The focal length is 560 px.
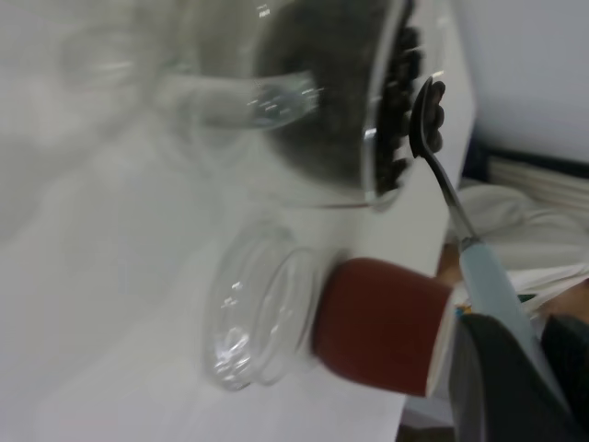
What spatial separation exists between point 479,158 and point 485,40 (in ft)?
1.518

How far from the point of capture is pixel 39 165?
15.8 cm

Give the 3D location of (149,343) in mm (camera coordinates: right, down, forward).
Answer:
(-61, 46, 227)

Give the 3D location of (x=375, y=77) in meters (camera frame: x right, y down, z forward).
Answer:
(0.021, -0.042, 0.160)

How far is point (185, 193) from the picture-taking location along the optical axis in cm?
22.5

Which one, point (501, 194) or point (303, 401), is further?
point (501, 194)

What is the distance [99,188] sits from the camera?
181mm

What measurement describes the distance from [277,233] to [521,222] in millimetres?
890

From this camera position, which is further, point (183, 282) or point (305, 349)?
point (305, 349)

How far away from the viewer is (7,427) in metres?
0.170

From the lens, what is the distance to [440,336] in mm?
385

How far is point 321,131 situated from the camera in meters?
0.174

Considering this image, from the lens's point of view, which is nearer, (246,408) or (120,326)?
(120,326)

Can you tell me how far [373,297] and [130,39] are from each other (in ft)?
0.855

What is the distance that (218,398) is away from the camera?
29.5 cm

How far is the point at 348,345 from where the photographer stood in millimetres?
391

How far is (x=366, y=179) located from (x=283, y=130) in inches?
1.25

